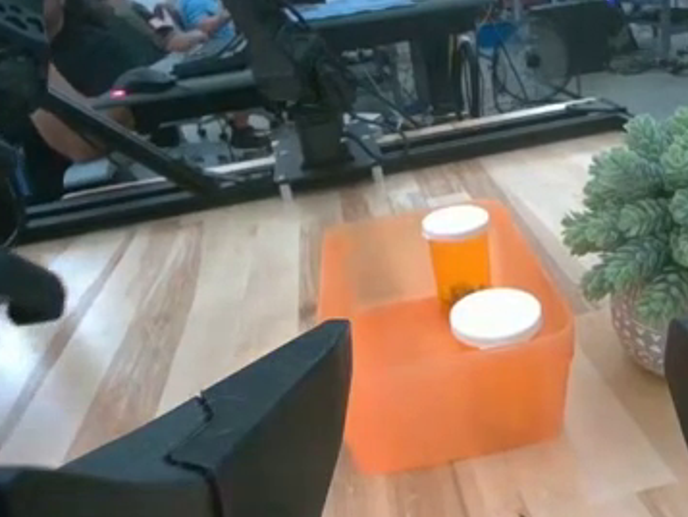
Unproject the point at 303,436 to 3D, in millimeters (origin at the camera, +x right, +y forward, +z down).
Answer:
(-5, 85, 23)

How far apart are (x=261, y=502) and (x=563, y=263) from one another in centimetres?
44.1

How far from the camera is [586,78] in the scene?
362.4 cm

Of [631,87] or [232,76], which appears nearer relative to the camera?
[232,76]

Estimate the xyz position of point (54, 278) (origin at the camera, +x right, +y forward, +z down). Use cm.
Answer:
(-17.0, 40.9, 1.2)

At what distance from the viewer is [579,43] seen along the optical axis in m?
3.385

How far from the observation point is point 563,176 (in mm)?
640

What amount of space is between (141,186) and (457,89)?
103.1 cm

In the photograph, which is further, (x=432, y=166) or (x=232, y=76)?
(x=232, y=76)

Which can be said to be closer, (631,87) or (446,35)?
(446,35)

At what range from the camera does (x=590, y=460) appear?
295 millimetres

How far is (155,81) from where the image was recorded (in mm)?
1228

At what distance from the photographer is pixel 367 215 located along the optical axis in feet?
2.130

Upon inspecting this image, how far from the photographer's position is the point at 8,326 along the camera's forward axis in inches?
22.48

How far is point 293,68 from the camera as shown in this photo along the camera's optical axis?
2.182ft

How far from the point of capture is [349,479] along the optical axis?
32.6cm

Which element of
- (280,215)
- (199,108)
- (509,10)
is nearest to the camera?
(280,215)

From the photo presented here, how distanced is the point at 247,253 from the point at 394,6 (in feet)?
2.784

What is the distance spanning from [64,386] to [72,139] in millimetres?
408

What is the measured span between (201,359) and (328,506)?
18.0 cm

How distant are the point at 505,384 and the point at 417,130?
0.600 meters

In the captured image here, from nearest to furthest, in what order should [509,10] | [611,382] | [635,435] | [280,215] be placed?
[635,435] < [611,382] < [280,215] < [509,10]

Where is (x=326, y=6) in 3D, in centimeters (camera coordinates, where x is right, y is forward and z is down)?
(-3.3, 132.3, -53.1)
